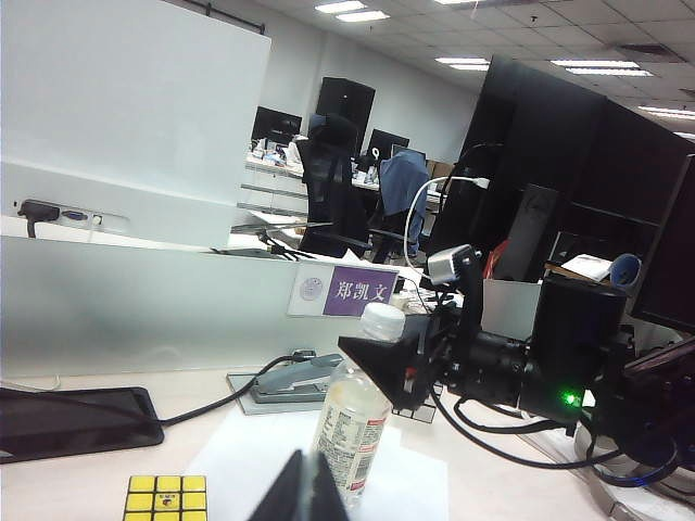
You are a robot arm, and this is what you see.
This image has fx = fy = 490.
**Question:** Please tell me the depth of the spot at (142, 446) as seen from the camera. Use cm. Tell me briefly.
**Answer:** Roughly 50 cm from the viewpoint.

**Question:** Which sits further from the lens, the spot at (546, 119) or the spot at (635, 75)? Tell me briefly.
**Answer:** My answer is the spot at (635, 75).

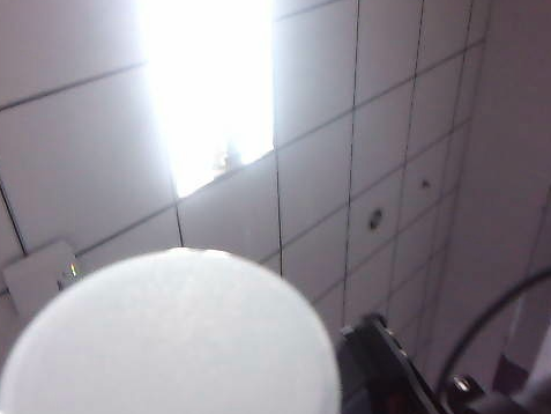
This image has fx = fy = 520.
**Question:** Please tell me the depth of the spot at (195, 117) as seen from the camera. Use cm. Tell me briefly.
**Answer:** Roughly 202 cm from the viewpoint.

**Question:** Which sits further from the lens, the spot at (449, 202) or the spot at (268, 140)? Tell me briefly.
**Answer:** My answer is the spot at (449, 202).

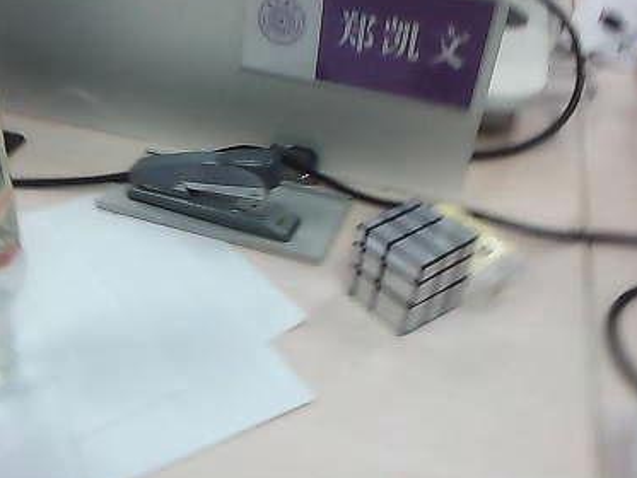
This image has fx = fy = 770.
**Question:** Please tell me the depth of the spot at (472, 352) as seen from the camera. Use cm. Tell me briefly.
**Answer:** Roughly 51 cm from the viewpoint.

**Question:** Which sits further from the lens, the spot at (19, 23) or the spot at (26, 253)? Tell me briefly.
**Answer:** My answer is the spot at (19, 23).

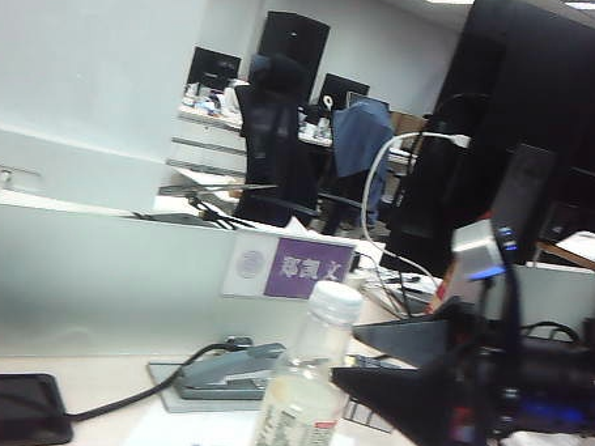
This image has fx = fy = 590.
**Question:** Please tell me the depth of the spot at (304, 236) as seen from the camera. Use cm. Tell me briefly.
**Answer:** Roughly 74 cm from the viewpoint.

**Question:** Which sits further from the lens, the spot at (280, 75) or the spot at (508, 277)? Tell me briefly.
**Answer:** My answer is the spot at (280, 75).

